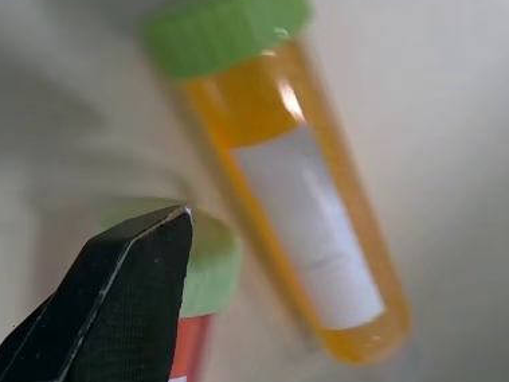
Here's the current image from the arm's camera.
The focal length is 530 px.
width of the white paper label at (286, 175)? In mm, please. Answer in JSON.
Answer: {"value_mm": 17}
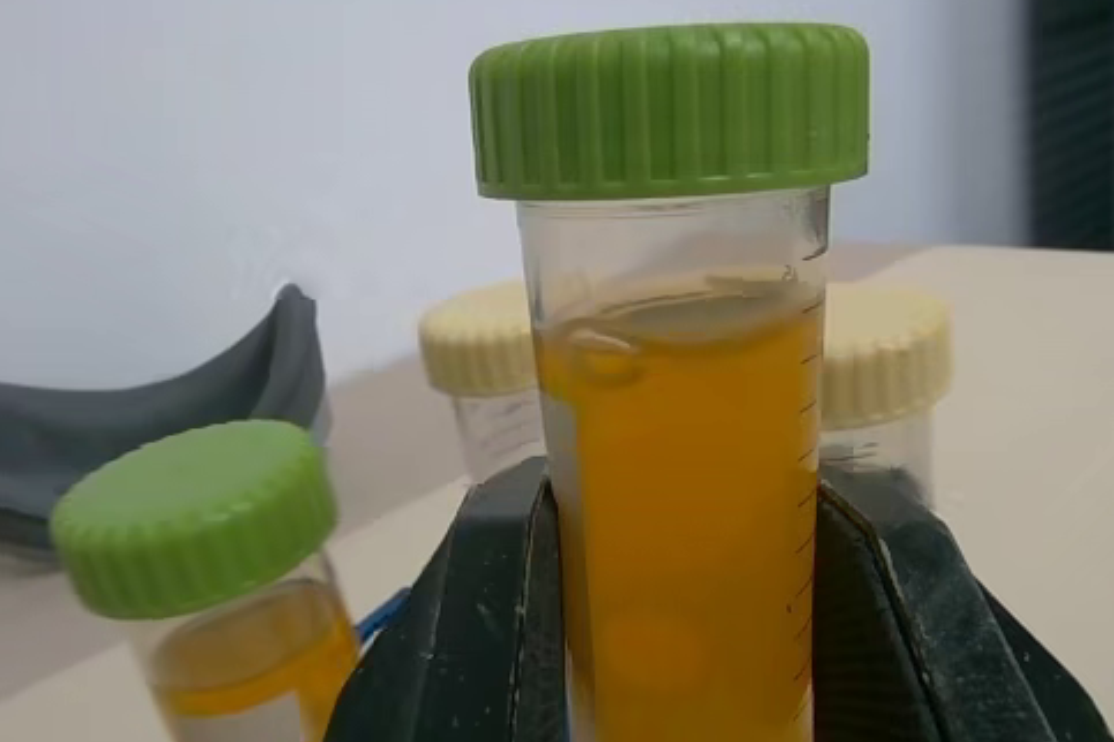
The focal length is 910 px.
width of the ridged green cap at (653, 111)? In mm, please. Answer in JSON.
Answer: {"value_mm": 12}
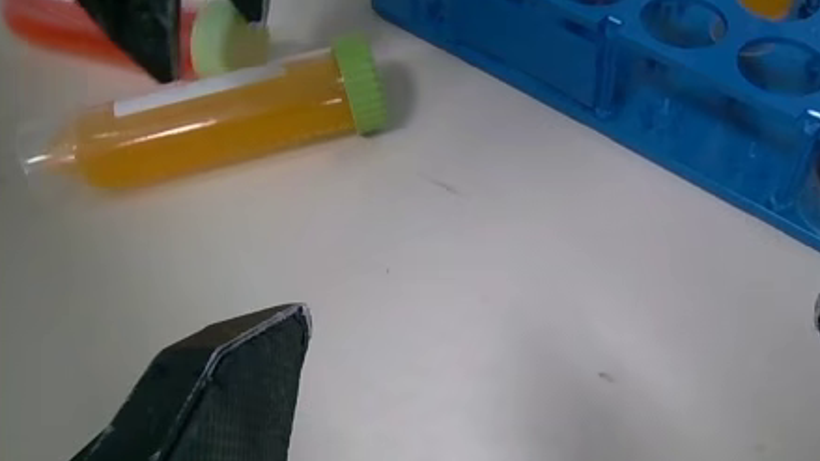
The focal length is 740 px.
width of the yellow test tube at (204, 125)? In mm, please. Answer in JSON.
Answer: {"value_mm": 28}
